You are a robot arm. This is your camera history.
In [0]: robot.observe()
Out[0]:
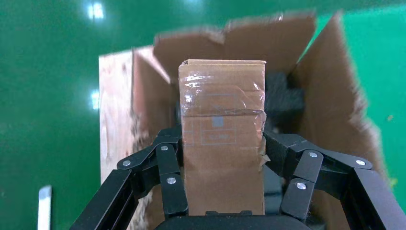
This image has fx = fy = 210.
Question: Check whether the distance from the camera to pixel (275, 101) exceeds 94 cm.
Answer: No

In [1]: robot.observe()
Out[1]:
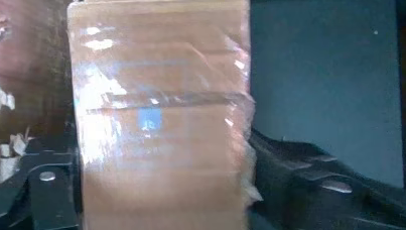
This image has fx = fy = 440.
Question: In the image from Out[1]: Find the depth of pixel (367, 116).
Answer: Roughly 40.9 cm

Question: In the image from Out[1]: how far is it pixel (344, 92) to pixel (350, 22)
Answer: Roughly 6.0 cm

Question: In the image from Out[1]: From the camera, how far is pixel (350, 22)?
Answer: Roughly 40.5 cm

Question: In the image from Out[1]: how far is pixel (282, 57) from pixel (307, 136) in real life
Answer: Roughly 7.3 cm

